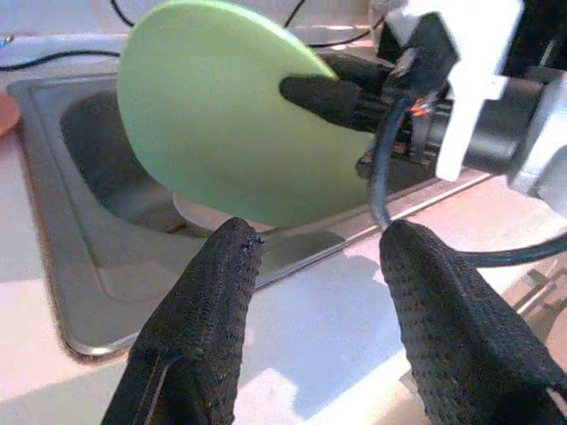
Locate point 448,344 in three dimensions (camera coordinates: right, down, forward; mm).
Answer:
(29, 23, 64)

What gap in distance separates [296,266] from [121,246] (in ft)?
0.345

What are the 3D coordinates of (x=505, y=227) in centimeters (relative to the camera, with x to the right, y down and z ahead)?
(17.3, 0.9, 28.0)

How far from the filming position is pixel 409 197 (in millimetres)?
293

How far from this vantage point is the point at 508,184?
0.172 m

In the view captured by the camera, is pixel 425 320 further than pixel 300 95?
No

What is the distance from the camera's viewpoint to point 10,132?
0.323m

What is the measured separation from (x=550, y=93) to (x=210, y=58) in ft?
0.618

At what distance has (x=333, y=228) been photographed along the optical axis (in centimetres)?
24.4

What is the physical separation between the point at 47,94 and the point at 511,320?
19.15 inches

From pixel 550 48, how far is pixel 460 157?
436mm

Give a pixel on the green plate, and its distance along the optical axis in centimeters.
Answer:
(221,123), 26.8 centimeters

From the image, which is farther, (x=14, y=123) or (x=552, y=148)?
(x=14, y=123)

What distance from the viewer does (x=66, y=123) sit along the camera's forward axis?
374mm

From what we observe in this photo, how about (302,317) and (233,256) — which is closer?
(233,256)

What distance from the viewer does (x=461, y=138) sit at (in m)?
0.168

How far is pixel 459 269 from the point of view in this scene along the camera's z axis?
0.244 ft

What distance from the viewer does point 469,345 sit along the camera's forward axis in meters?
0.060
